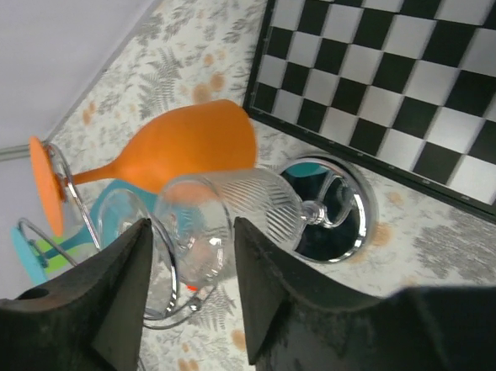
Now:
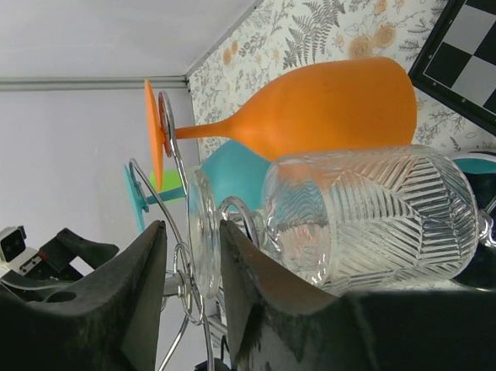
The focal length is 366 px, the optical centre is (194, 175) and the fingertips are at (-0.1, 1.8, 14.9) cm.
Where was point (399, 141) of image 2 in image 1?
[249, 162]
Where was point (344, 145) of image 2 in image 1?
[212, 170]
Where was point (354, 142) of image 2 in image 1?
[219, 167]
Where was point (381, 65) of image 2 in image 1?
[224, 104]
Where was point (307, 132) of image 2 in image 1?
[179, 161]
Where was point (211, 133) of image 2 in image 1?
[99, 176]
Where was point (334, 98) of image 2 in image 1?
[193, 130]
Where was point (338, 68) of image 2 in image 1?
[193, 110]
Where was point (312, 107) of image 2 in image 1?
[179, 140]
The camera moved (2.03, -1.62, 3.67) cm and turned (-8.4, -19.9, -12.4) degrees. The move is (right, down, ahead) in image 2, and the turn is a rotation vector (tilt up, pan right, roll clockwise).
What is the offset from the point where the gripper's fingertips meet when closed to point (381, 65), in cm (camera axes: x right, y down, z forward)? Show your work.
Match in image 1: (224, 104)
Lens distortion: small
Corrected for the turn = (224, 104) rotated by (8.4, 19.9, 12.4) degrees = (389, 60)
Disparity in x = 389 - 381 = 8 px, too small to triangulate
Estimated depth ≈ 24.9 cm
Right of the camera ≈ 12.9 cm
Down from the camera ≈ -7.6 cm
Offset = (right, down, depth) - fingertips = (12.9, -7.6, 24.9) - (-0.1, 1.8, 14.9) = (13.0, -9.4, 10.0) cm
Between the fingers? no
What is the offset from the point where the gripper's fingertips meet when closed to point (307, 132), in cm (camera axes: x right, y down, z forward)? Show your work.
Match in image 1: (179, 161)
Lens distortion: small
Corrected for the turn = (179, 161) rotated by (8.4, 19.9, 12.4) degrees = (320, 116)
Disparity in y = 116 - 132 = -16 px
Pixels from centre = 116 - 175 = -59 px
Depth = (focal length · move down - pixels from centre · move ahead) / disparity = (366 · (-1.62) - (-59) · 3.67) / (-16) = (-592.92 - (-216.53)) / (-16) = -376.39 / (-16) = 23.5 cm
Right of the camera = (x - centre x) · depth / focal length = (307 - 194) · 23.5 / 366 = 7.3 cm
Down from the camera = (y - centre y) · depth / focal length = (132 - 175) · 23.5 / 366 = -2.8 cm
Offset = (right, down, depth) - fingertips = (7.3, -2.8, 23.5) - (-0.1, 1.8, 14.9) = (7.4, -4.6, 8.6) cm
Between the fingers? no
